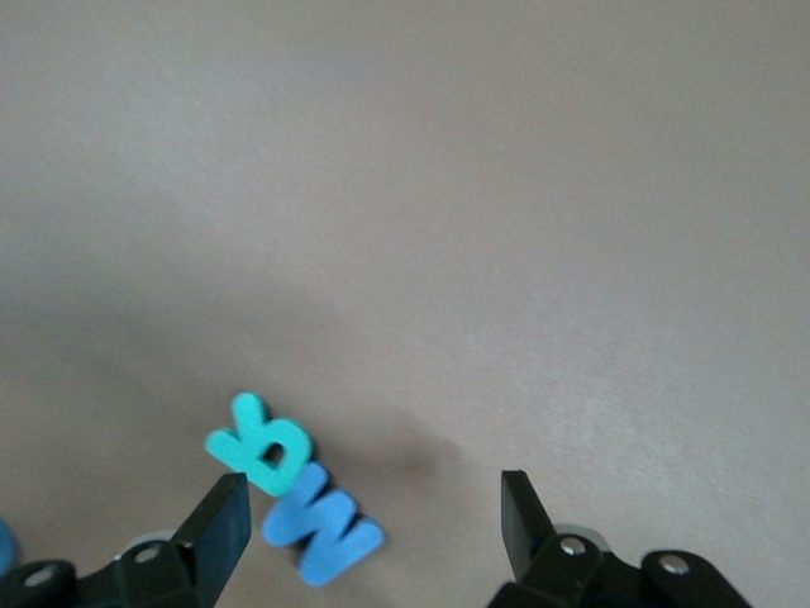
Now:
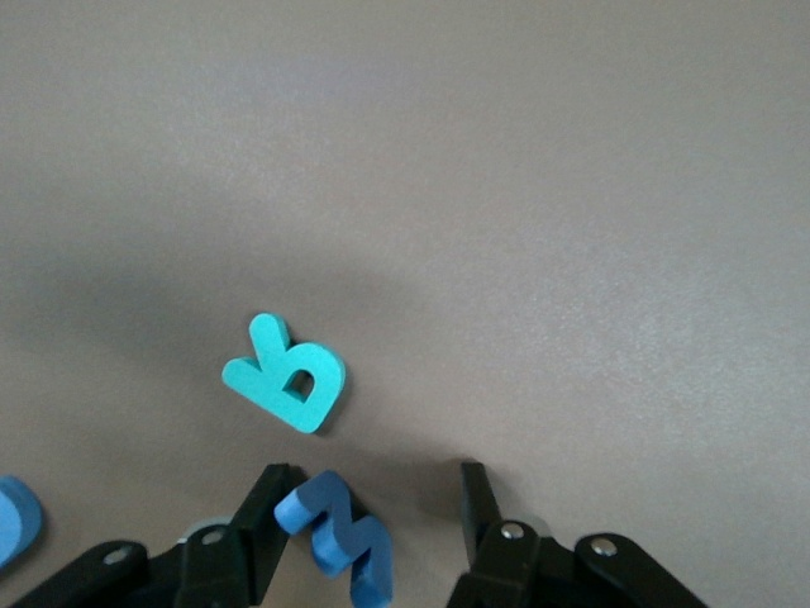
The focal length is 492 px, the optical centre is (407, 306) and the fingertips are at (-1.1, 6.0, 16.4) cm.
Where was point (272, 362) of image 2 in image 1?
[250, 434]
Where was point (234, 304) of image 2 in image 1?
[220, 380]
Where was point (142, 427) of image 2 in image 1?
[123, 478]
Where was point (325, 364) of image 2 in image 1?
[296, 437]
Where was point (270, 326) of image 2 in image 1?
[251, 402]
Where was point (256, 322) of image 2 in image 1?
[238, 398]
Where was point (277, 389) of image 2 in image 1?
[252, 458]
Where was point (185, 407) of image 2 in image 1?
[166, 465]
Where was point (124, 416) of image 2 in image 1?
[108, 466]
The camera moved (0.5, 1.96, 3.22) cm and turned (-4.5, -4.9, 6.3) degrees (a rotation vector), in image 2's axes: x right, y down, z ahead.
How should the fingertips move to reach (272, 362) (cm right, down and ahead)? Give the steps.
In image 1: (250, 434)
Lens distortion: small
Corrected for the turn = (250, 434) rotated by (4.5, 4.9, -6.3) degrees = (310, 405)
Shift in y = 405 − 362 = 43 px
Pixels from centre = 405 − 306 = 99 px
Depth = (focal length × move down − pixels from centre × move ahead) ÷ shift = (492 × 1.96 − 99 × 3.22) ÷ 43 = (964.32 − 318.78) ÷ 43 = 645.54 ÷ 43 = 15.0 cm
Right of the camera = (x − centre x) × depth ÷ focal length = (272 − 407) × 15.0 ÷ 492 = -4.1 cm
Down from the camera = (y − centre y) × depth ÷ focal length = (362 − 306) × 15.0 ÷ 492 = 1.7 cm
From the fingertips = (right, down, depth) − fingertips = (-4.1, 1.7, 15.0) − (-1.1, 6.0, 16.4) = (-3.0, -4.3, -1.4) cm
Between the fingers? no
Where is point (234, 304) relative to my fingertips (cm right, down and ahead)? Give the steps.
In image 1: (220, 380)
Lens distortion: small
Corrected for the turn = (220, 380) rotated by (4.5, 4.9, -6.3) degrees = (275, 356)
Shift in y = 356 − 304 = 52 px
Pixels from centre = 356 − 306 = 50 px
Depth = (focal length × move down − pixels from centre × move ahead) ÷ shift = (492 × 1.96 − 50 × 3.22) ÷ 52 = (964.32 − 161) ÷ 52 = 803.32 ÷ 52 = 15.4 cm
Right of the camera = (x − centre x) × depth ÷ focal length = (234 − 407) × 15.4 ÷ 492 = -5.4 cm
Down from the camera = (y − centre y) × depth ÷ focal length = (304 − 306) × 15.4 ÷ 492 = -0.1 cm
From the fingertips = (right, down, depth) − fingertips = (-5.4, -0.1, 15.4) − (-1.1, 6.0, 16.4) = (-4.3, -6.1, -1.0) cm
Between the fingers? no
